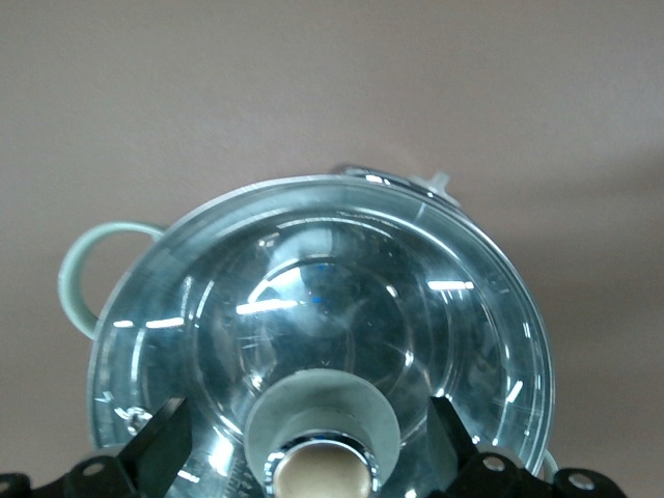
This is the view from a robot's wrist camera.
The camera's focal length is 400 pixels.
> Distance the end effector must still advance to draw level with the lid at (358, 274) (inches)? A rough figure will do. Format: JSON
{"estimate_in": 4}
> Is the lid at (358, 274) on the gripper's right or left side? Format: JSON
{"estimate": "right"}
